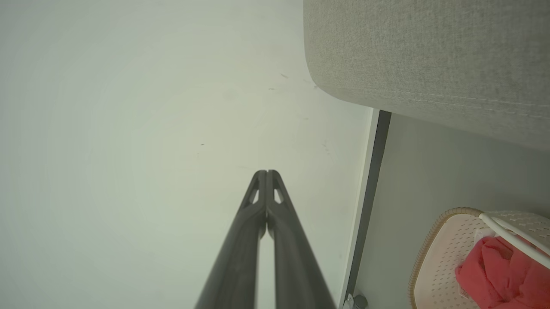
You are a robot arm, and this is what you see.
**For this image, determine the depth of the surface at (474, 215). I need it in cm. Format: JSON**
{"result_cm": 30.8}

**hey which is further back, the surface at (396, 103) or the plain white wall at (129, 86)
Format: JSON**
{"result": "plain white wall at (129, 86)"}

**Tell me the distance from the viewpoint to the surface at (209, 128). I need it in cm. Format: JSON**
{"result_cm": 60.7}

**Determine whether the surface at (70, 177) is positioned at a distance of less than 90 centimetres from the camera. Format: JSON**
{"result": true}

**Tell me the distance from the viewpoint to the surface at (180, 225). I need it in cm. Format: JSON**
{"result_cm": 73.5}

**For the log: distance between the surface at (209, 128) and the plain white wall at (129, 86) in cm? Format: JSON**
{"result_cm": 22.1}

